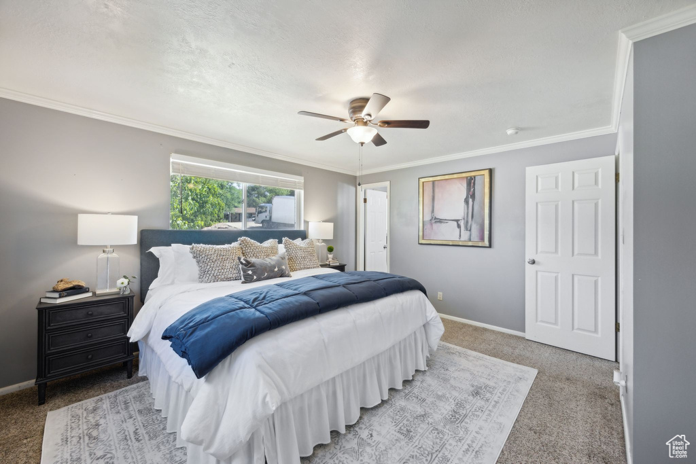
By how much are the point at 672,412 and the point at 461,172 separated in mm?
3171

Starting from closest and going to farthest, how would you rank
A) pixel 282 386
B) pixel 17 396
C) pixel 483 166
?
1. pixel 282 386
2. pixel 17 396
3. pixel 483 166

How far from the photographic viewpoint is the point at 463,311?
4.05 m

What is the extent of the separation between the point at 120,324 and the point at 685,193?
12.8 feet

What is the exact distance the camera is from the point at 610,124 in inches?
113

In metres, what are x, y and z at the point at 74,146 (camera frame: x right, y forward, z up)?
(-2.53, 2.58, 0.79)

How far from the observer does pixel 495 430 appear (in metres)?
1.86

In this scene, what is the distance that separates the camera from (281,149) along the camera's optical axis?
3.86 meters

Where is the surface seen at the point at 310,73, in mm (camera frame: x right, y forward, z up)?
(-269, 1992, 1130)

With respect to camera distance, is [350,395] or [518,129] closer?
[350,395]

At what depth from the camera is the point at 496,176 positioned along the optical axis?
373cm

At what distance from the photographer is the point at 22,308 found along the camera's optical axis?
7.71 feet

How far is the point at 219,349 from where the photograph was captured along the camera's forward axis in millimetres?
1345

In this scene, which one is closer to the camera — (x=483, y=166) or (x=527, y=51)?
(x=527, y=51)

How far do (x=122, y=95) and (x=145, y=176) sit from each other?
88 cm

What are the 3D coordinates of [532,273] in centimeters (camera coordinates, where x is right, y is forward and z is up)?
(222, 337, -50)

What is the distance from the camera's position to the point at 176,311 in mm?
1938

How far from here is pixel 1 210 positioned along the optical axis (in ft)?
7.41

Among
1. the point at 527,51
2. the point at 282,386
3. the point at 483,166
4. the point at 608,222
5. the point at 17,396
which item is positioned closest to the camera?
the point at 282,386

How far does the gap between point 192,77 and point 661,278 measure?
3112 millimetres

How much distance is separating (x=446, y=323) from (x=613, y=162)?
2.66 m

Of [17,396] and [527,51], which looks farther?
[17,396]

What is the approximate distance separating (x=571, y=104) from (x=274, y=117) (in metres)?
2.70
